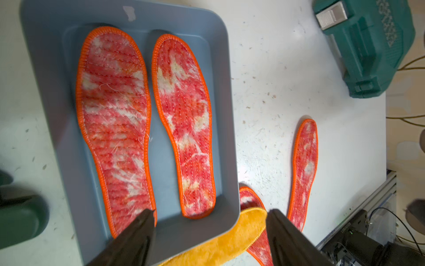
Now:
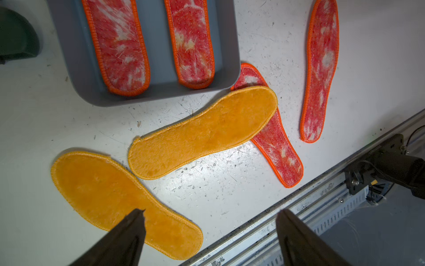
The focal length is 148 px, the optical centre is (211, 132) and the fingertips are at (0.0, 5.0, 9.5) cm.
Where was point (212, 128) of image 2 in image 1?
[210, 250]
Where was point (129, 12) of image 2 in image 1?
[142, 172]
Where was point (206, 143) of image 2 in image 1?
[205, 264]
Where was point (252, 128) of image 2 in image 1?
[246, 242]
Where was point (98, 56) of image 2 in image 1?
[108, 214]
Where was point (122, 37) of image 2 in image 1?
[133, 194]
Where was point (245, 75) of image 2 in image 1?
[241, 197]
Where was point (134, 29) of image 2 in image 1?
[145, 185]
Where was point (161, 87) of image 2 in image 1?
[166, 222]
